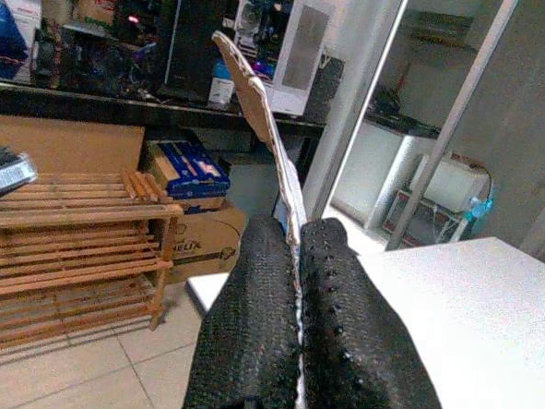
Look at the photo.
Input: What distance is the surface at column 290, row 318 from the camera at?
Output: About 6.4 centimeters.
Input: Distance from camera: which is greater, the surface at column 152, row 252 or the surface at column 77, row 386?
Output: The surface at column 152, row 252.
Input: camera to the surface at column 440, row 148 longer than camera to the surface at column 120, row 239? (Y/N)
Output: Y.
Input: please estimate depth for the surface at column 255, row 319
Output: About 6.1 centimeters.
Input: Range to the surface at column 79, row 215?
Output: About 89.0 centimeters.
